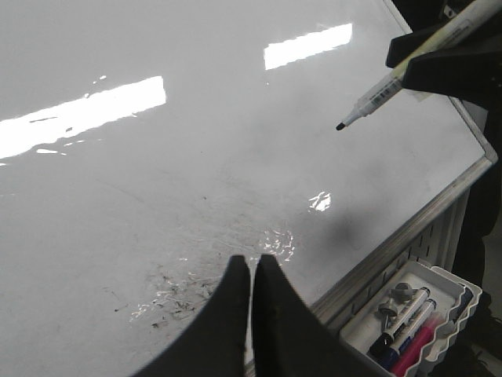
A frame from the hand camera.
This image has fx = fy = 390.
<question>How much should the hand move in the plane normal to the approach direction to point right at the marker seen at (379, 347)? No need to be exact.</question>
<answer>right 16 cm and down 30 cm</answer>
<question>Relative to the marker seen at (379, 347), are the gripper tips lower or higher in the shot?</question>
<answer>higher</answer>
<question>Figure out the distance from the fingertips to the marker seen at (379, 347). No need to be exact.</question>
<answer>roughly 43 cm</answer>
